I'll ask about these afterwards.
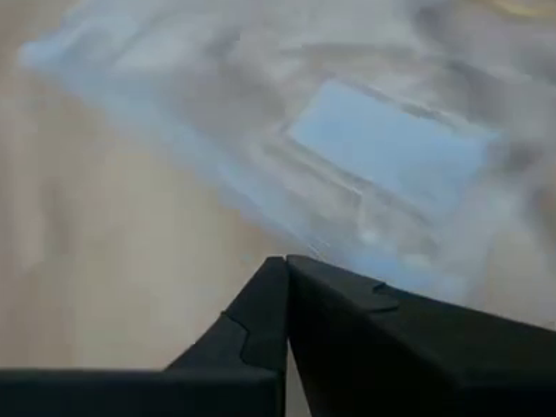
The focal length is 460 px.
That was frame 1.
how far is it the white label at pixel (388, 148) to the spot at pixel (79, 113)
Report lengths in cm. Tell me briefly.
Looks like 9.9 cm.
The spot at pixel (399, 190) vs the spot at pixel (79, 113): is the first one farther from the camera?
Nope
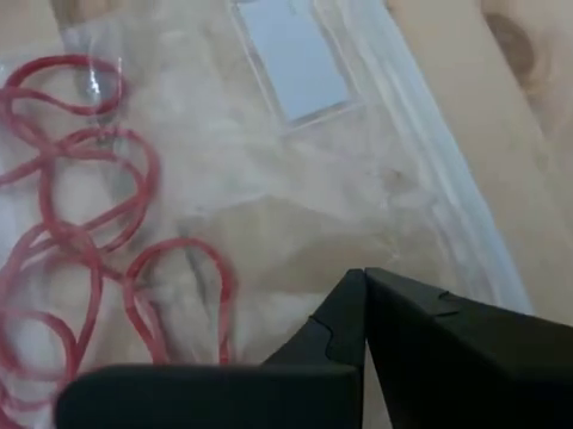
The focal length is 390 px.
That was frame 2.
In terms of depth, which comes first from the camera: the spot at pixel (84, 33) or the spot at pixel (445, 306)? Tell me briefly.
The spot at pixel (445, 306) sits closer.
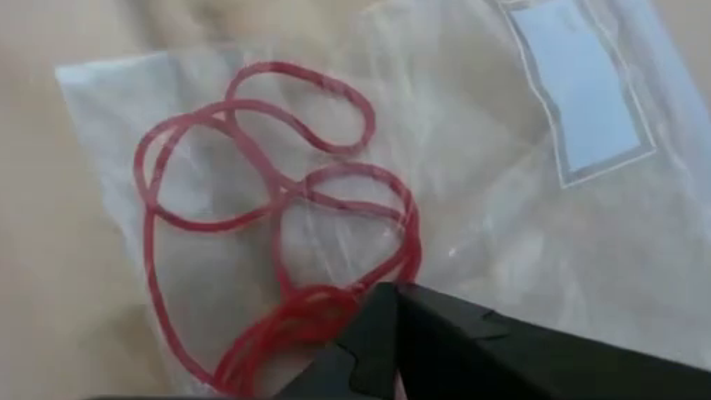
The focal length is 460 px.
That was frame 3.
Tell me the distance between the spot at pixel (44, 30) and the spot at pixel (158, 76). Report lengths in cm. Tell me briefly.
Roughly 2.7 cm in a straight line.
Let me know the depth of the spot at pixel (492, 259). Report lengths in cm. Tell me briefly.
Roughly 11.4 cm from the viewpoint.
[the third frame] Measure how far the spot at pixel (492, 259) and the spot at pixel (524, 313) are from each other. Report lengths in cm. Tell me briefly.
Roughly 1.5 cm in a straight line.
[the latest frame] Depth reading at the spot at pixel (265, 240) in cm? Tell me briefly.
Around 10.8 cm.
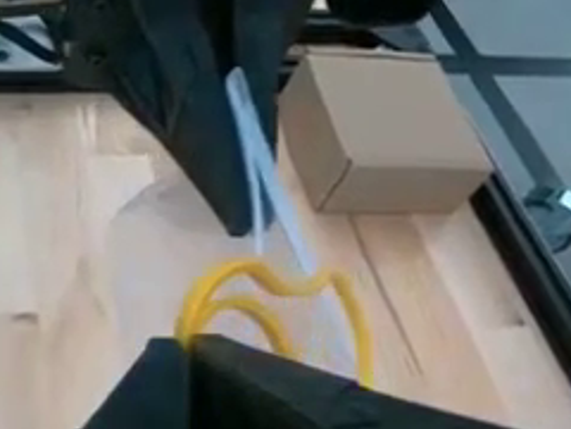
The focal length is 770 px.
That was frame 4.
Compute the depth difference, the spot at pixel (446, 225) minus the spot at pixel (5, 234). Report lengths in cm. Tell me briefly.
Just about 13.2 cm.
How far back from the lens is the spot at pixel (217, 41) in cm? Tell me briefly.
Estimated at 21.7 cm.
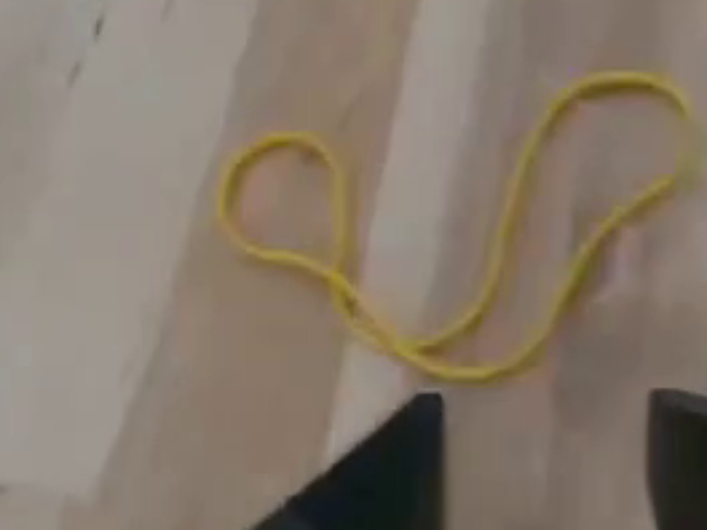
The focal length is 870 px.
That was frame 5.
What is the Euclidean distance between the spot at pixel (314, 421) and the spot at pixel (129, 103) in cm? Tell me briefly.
Straight line: 10.1 cm.
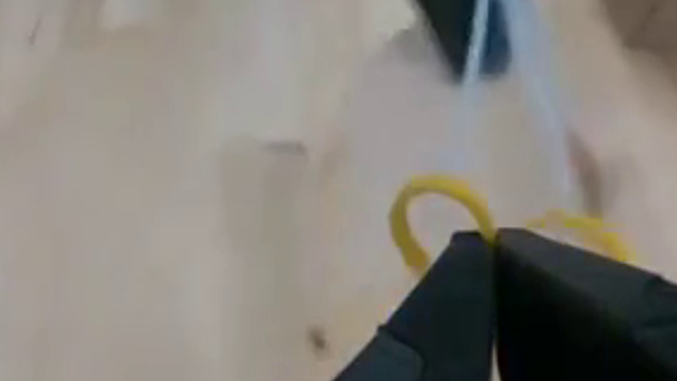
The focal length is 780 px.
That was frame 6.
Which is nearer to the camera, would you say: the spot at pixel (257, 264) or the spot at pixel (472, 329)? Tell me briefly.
Should be the spot at pixel (472, 329).
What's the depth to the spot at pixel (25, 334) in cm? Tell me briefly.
It's about 30.1 cm away.
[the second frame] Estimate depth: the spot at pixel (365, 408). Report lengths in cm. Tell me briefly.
Estimated at 10.5 cm.
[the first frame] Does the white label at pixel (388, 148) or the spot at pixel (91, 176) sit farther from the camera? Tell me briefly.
That's the spot at pixel (91, 176).
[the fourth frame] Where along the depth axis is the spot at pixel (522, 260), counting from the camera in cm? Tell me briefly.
It's roughly 55.0 cm from the lens.
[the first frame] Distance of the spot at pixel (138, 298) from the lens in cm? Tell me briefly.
I'd estimate 12.1 cm.
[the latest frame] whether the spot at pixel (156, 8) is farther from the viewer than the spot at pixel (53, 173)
Yep
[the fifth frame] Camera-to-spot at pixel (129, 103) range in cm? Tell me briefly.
Its depth is about 22.8 cm.
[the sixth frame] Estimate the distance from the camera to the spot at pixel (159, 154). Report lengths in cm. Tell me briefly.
The depth is 35.0 cm.
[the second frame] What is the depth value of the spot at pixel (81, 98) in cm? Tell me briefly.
Somewhere near 13.1 cm.
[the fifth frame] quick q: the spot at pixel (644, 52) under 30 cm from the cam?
Yep
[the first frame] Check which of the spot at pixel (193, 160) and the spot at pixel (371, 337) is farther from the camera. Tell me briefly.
The spot at pixel (193, 160) lies farther out.
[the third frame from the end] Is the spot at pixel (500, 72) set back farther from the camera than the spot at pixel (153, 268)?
Yep
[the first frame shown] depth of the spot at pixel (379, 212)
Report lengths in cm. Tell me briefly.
Depth: 11.1 cm.
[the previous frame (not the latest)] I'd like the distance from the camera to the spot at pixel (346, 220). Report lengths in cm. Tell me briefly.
Roughly 19.4 cm.
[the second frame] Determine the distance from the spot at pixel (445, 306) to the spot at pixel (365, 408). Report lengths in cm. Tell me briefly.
Close to 5.3 cm.
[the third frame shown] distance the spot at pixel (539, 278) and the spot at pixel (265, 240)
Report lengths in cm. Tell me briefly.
6.9 cm or so.
